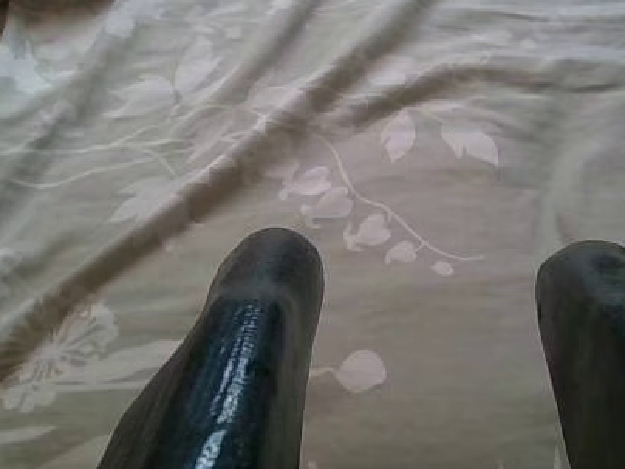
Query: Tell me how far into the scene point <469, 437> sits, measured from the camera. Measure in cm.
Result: 27.2 cm
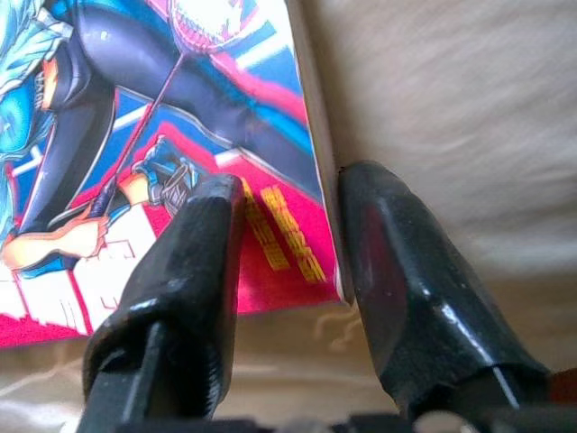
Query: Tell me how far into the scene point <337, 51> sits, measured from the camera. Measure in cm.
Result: 9.7 cm
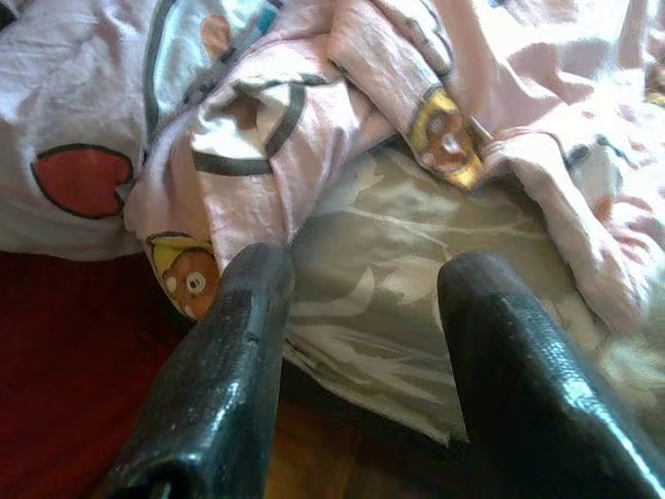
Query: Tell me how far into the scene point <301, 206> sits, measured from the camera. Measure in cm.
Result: 25.9 cm
